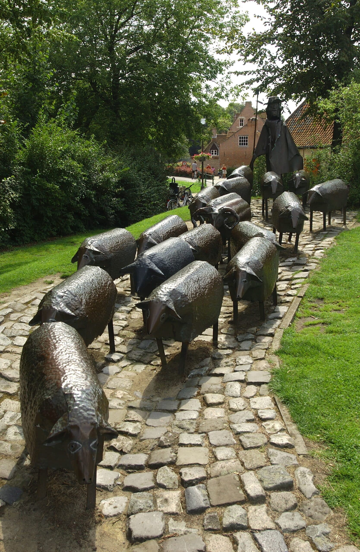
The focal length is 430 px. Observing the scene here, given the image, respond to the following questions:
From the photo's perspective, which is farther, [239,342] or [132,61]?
[132,61]

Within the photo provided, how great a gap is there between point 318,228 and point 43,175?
9.43 meters

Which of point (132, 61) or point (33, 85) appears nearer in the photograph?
point (33, 85)

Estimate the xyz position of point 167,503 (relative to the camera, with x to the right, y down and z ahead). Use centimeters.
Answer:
(-12, 207, 395)

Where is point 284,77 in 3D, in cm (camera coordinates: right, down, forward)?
(519, -984, 2148)

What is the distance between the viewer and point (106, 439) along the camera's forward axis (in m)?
3.66

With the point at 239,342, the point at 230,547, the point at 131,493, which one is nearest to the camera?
the point at 230,547

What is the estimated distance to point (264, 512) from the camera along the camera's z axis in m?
3.76

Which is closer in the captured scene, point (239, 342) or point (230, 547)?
point (230, 547)

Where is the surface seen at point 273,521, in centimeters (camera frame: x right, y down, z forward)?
(79, 207, 366)

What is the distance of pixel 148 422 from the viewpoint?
520cm

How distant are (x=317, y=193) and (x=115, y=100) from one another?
17219 mm

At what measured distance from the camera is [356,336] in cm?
661

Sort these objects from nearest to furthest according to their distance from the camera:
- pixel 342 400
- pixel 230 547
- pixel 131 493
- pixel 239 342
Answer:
1. pixel 230 547
2. pixel 131 493
3. pixel 342 400
4. pixel 239 342

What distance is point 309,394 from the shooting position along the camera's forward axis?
17.3 ft

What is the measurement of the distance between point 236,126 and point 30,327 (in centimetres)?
6834

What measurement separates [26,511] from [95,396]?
1212 mm

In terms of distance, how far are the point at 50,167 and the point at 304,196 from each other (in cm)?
927

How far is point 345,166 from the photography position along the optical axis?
55.7 ft

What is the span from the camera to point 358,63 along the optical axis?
2066 cm

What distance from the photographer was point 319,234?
1338cm

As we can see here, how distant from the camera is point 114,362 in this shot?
21.8ft

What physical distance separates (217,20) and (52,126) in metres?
17.6
